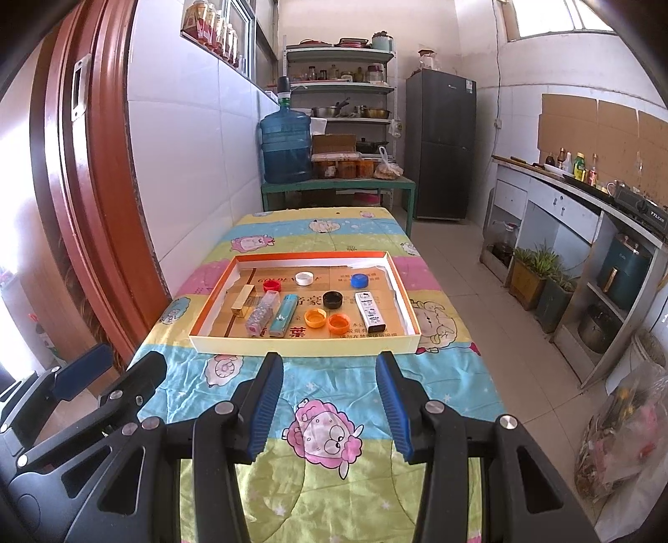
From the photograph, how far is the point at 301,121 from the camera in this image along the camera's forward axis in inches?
42.67

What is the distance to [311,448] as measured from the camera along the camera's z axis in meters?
0.217

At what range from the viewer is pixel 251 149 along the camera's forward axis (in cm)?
100.5

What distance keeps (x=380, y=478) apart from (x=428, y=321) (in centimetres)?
24.2

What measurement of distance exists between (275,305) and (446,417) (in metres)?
0.345

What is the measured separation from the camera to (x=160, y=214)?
385mm

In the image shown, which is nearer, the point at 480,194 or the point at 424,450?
the point at 424,450

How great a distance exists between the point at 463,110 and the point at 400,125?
63.8 centimetres

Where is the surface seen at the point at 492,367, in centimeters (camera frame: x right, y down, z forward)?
(67.4, 31.8, 88.7)

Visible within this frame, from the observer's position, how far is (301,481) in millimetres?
187

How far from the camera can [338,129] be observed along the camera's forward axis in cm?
214.2

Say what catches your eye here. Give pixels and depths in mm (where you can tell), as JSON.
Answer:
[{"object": "dark fridge", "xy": [443, 141], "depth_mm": 1855}, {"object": "shallow cardboard tray", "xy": [301, 345], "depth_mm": 301}, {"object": "plastic bag", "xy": [622, 439]}]

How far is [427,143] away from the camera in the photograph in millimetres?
1870

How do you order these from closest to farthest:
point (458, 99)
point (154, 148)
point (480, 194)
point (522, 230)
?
point (154, 148)
point (522, 230)
point (458, 99)
point (480, 194)

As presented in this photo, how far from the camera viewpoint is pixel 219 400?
10.14 inches

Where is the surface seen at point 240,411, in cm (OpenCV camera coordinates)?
(-3.2, 4.1, 7.8)

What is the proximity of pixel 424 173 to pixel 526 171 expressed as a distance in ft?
3.871

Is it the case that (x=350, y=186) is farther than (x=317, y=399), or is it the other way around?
(x=350, y=186)
